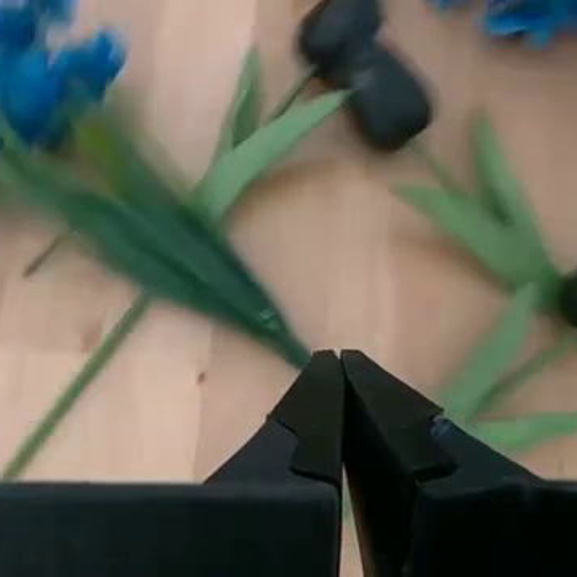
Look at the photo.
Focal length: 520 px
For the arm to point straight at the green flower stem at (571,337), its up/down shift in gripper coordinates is 3.3 centimetres down.
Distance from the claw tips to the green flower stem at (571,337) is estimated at 14.4 centimetres.
